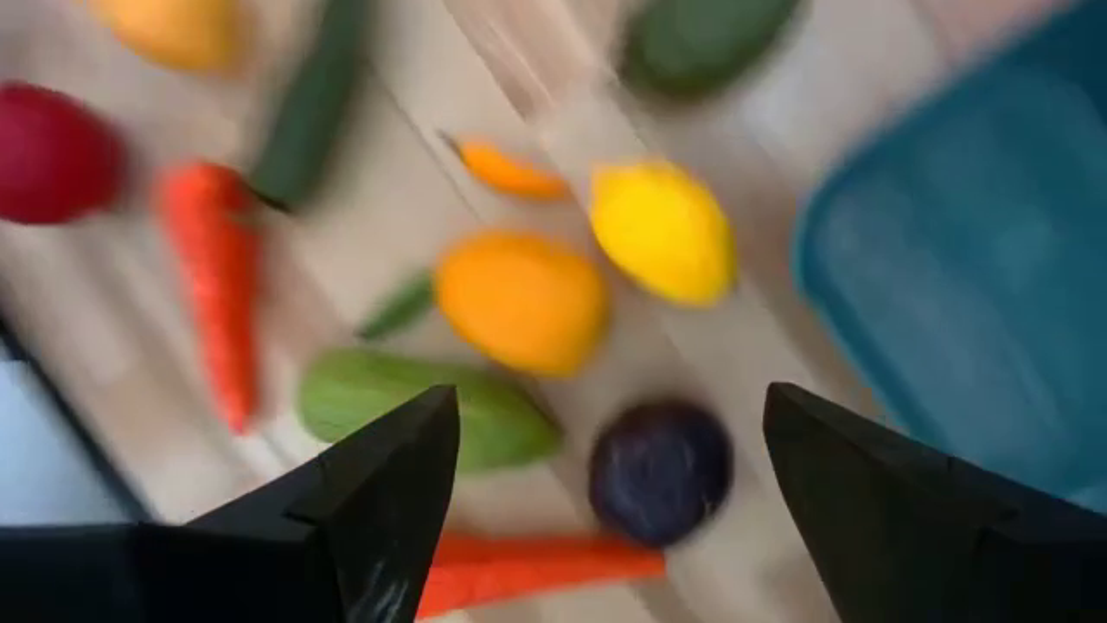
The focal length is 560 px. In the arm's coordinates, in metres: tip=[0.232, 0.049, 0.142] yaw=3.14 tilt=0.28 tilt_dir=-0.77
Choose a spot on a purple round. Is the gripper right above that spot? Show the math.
Purple round: at (658, 471)
Where the gripper would land: (653, 301)
Error right in the image ≈ 0.006 m
Error up in the image ≈ -0.062 m
Image right, in the arm's axes = (cos(yaw), sin(yaw)) = (cos(3.14), sin(3.14)) = (-1.000, 0.002)
Image up, in the arm's axes = (-sin(yaw), cos(yaw)) = (-0.002, -1.000)
Move = error right × image right + error up × image up = 0.006 × (-1.000, 0.002) + (-0.062) × (-0.002, -1.000) = (-0.006, 0.062) m
New position = tip + move = (0.232, 0.049) + (-0.006, 0.062) = (0.226, 0.111) m
Length of the move = √((-0.006)² + 0.062²) = 0.062 m
Lined up (within 0.02 m)? 0.062 ≥ 0.02, so no
